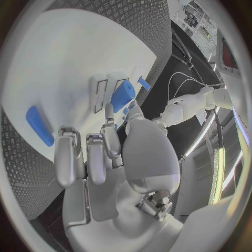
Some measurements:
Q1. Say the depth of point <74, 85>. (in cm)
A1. Somewhere near 7.0cm.

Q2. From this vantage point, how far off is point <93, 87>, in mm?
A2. Roughly 92mm from the viewpoint.

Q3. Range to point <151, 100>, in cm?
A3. The camera is 76.8cm from point <151, 100>.

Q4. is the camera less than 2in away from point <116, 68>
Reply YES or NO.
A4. NO

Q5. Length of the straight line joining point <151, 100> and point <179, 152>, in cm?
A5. Approximately 84.7cm.

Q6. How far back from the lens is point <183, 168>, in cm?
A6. Approximately 150.8cm.

